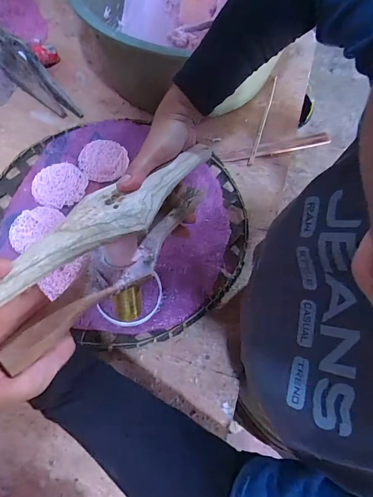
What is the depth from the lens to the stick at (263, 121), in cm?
61.8
